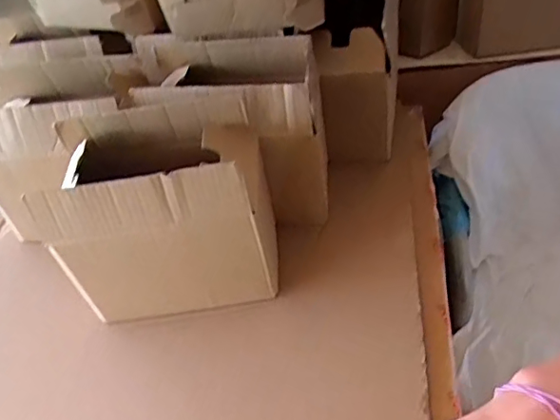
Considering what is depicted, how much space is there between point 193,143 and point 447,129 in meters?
0.522

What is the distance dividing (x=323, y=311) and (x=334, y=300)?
0.021 metres

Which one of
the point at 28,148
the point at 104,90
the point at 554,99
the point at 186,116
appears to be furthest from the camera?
the point at 554,99

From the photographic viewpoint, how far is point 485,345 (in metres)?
0.879

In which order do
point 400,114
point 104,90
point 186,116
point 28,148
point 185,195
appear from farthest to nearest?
point 400,114, point 104,90, point 28,148, point 186,116, point 185,195

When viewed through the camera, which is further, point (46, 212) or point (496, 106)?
point (496, 106)

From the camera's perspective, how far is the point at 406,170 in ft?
2.685

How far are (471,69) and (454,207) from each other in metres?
0.270

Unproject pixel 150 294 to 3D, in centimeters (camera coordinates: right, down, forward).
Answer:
(-15.2, 9.9, 62.8)

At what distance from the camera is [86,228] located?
55.4 cm

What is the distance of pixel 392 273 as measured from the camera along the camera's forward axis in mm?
688

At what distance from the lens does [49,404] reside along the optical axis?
2.111 feet

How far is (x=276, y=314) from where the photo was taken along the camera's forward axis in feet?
2.134

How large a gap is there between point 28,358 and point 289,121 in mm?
446

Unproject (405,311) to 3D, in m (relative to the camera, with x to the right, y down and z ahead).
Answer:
(0.150, 0.121, 0.642)

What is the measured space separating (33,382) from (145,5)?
516 mm

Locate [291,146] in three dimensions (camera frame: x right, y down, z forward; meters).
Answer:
(0.014, -0.079, 0.671)

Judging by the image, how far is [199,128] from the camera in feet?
2.059

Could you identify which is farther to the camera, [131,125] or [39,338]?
[39,338]

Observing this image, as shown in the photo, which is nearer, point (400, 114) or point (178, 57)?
point (178, 57)

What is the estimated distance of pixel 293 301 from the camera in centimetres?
66.1

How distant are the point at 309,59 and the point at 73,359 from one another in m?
0.483

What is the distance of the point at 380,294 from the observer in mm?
663
